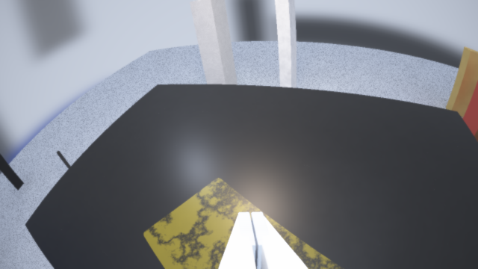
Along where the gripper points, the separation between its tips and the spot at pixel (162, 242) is 11.1 in.
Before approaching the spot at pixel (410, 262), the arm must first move 13.7 in to the right and 8.4 in down.
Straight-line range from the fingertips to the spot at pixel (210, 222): 13.8 in.
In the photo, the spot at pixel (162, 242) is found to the left of the gripper.
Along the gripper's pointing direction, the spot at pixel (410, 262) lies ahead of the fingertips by 5.2 in.
